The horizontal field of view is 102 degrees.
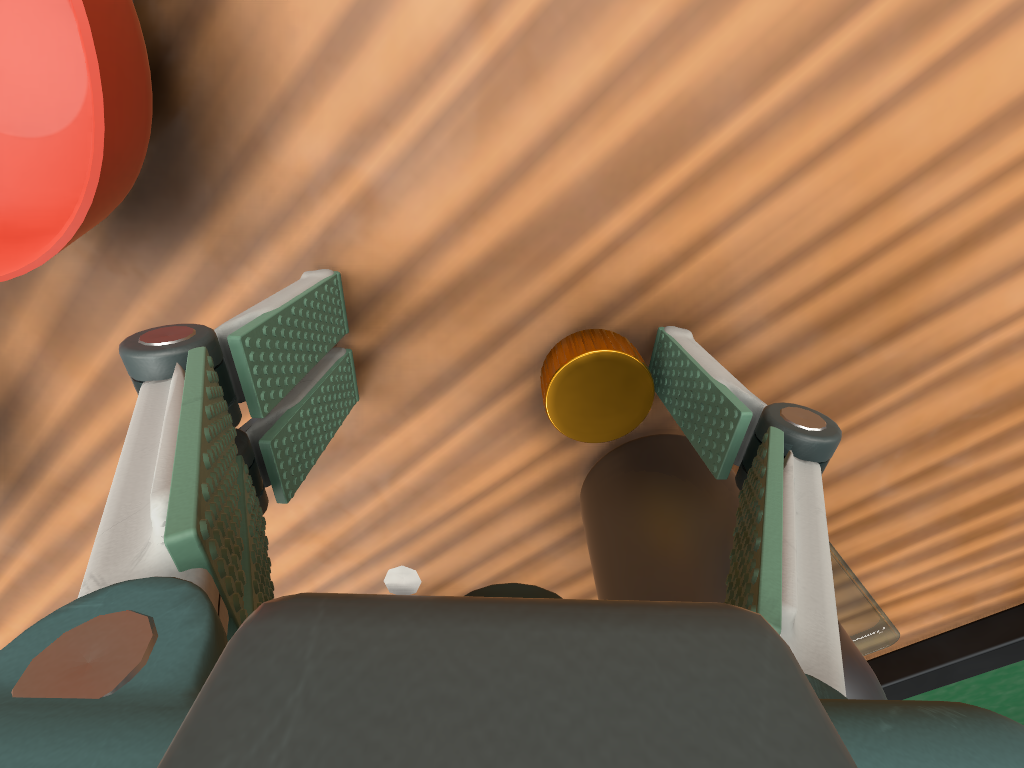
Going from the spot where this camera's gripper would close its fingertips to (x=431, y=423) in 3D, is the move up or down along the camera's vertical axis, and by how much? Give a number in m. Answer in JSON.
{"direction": "down", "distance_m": 0.030}

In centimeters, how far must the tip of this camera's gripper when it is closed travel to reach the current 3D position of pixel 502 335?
1.2

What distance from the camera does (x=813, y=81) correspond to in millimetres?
139

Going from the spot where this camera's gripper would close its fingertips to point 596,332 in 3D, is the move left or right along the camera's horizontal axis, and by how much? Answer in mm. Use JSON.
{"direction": "right", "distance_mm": 39}

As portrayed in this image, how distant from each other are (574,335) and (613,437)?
0.048 meters

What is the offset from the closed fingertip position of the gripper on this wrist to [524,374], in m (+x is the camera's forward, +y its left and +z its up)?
(0.017, -0.009, -0.007)

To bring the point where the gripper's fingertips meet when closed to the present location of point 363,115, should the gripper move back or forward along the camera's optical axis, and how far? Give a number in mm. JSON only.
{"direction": "back", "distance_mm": 33}

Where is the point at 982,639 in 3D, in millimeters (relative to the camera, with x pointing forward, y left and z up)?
(280, -315, -171)

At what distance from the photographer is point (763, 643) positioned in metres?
0.023

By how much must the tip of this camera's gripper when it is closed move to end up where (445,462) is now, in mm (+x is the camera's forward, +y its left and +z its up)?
(42, 31, -52)

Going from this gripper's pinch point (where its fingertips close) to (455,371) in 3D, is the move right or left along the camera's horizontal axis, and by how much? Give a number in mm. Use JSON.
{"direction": "left", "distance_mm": 22}

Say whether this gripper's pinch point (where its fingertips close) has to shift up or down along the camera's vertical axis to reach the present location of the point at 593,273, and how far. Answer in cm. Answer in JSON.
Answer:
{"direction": "up", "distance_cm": 3.4}

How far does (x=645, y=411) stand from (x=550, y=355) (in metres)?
0.047

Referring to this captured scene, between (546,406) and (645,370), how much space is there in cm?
4.2

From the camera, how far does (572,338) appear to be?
0.178 m

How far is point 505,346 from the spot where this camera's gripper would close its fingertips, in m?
0.011

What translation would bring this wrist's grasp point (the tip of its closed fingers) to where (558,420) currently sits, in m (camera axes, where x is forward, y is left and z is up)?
(0.003, -0.023, -0.027)

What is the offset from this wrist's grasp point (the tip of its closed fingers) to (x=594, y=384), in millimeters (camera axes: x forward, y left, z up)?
(-6, -37, -11)

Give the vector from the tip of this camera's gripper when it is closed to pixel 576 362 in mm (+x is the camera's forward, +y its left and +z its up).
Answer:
(-11, -29, -3)

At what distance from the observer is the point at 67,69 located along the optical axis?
130 millimetres
